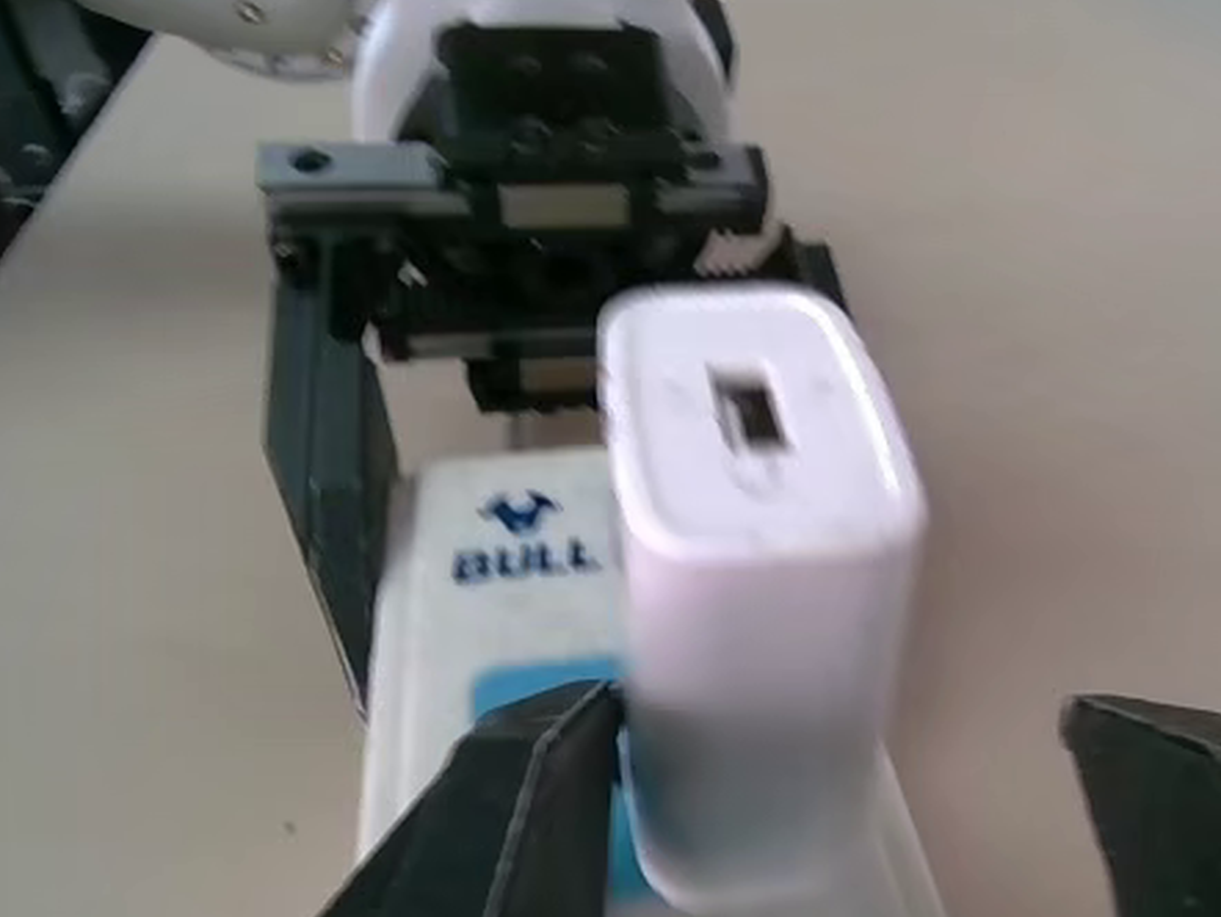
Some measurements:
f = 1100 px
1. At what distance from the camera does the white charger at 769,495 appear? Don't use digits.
nine centimetres
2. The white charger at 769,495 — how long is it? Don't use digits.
six centimetres
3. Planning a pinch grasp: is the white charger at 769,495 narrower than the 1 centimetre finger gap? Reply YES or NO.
NO
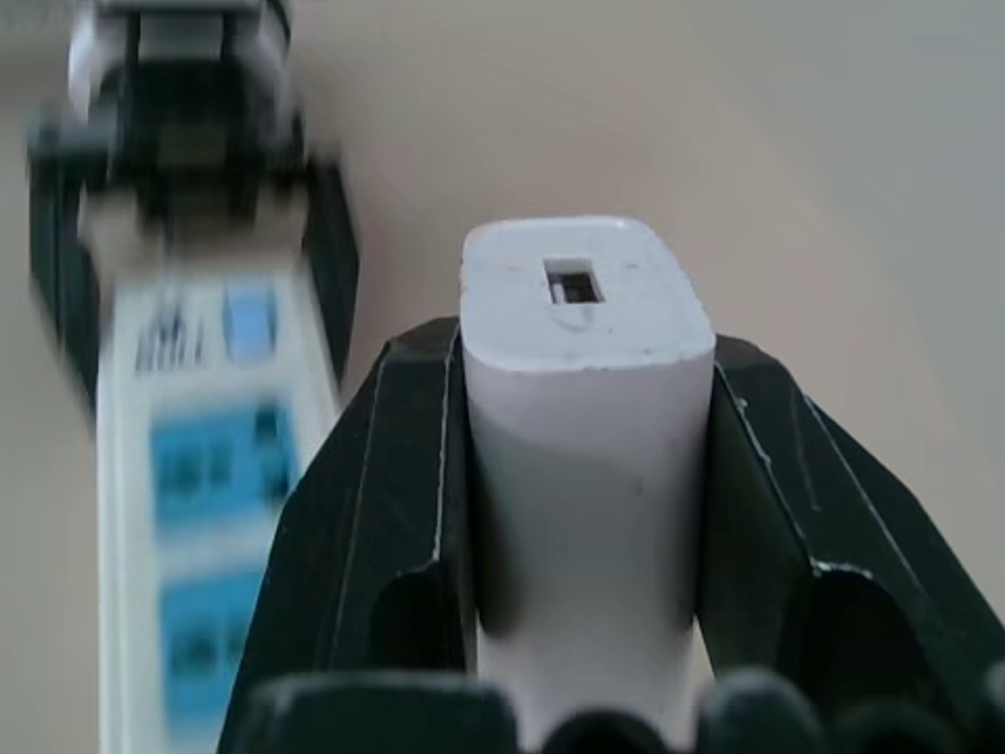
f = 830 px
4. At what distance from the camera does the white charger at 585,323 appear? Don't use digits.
seven centimetres
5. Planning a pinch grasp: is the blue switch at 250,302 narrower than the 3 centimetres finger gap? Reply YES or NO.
YES
